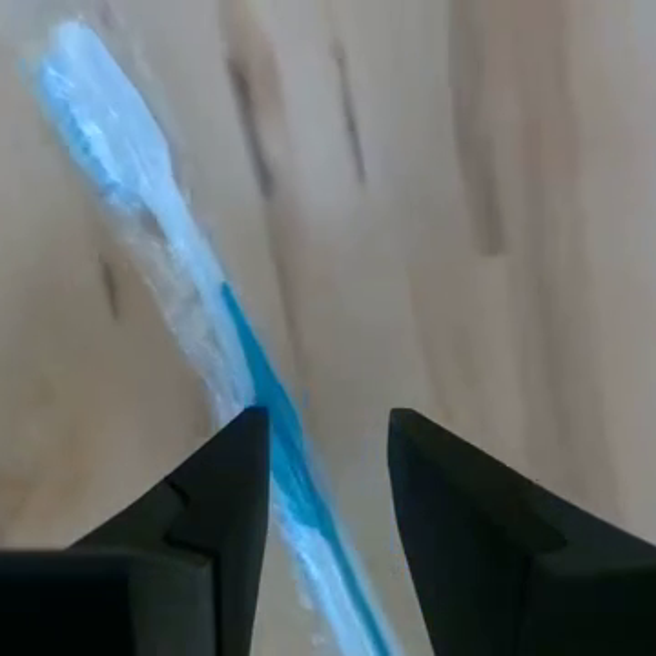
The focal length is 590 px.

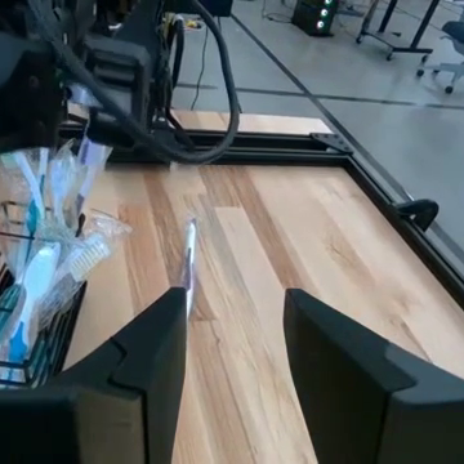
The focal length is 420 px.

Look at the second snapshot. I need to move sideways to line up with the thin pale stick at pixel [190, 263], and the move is 1.8 cm to the left.
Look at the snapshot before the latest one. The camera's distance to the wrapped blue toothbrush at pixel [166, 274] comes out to 12.5 cm.
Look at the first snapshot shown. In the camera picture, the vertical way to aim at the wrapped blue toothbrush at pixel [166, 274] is up.
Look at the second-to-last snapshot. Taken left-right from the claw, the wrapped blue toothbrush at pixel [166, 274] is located 3.3 cm to the left.
